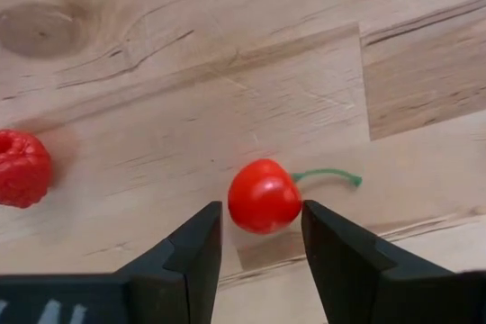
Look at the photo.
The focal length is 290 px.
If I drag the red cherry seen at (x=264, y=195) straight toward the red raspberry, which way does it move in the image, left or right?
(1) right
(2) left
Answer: (2)
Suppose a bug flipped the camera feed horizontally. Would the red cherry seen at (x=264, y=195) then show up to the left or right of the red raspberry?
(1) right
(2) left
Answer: (2)
